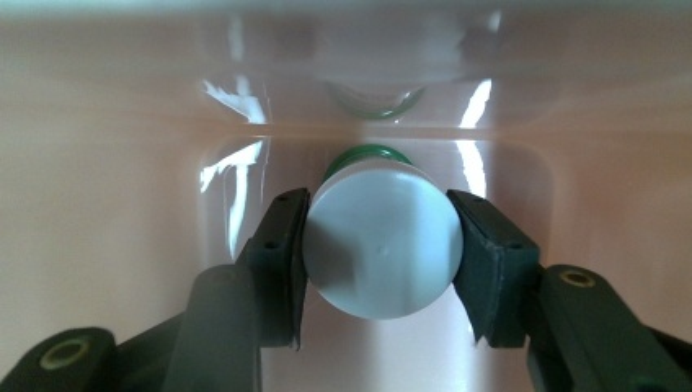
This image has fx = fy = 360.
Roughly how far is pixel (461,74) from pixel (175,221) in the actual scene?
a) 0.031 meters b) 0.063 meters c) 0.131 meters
c)
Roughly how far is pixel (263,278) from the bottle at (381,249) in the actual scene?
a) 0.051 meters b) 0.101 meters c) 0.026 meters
c)
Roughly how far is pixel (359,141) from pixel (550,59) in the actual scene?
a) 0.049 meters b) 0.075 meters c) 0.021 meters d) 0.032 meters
b)
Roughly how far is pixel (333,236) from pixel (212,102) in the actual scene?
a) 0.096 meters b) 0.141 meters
a)
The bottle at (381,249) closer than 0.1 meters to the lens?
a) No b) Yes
b)
